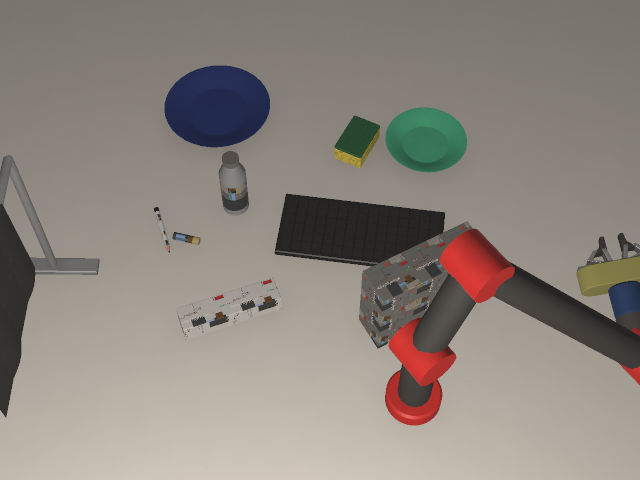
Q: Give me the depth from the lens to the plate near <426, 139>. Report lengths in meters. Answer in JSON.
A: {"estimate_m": 1.99}
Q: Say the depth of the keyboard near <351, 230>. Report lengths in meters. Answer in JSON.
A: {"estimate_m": 1.87}
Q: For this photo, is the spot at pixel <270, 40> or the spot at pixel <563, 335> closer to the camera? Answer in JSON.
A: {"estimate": "spot at pixel <563, 335>"}
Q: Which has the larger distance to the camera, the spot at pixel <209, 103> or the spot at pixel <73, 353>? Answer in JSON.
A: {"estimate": "spot at pixel <209, 103>"}
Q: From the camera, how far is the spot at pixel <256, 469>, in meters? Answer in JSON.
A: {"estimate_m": 1.64}
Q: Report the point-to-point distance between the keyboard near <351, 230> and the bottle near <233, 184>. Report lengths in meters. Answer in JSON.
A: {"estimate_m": 0.23}
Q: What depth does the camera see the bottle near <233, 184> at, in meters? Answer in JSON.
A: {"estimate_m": 1.82}
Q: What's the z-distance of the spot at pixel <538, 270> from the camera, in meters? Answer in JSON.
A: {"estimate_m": 1.84}
